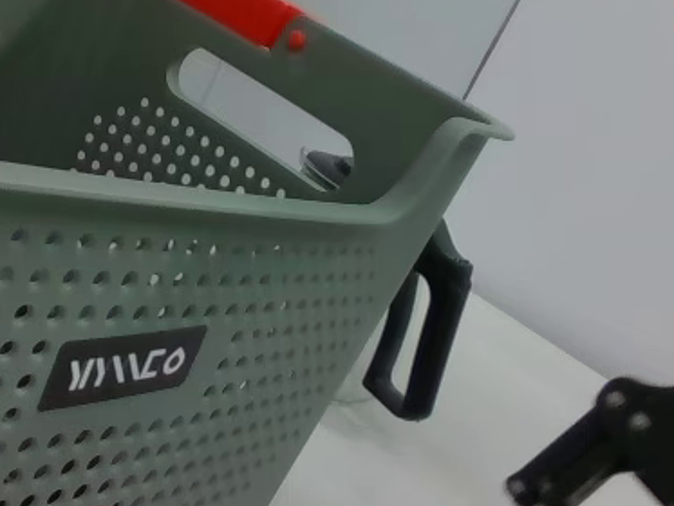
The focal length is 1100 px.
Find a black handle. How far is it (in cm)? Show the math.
Pixel: (441, 266)
Opposite edges: (392, 411), (450, 238)
Span in the image = √((450 − 392)² + (411 − 238)²) = 182 px
Physical span ≈ 9.8 cm
Distance = focal length × physical span / span in the image = 1100 × 9.8 / 182 = 59.2 cm
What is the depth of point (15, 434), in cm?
28.5
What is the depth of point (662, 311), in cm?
92.4
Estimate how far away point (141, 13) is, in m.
0.53
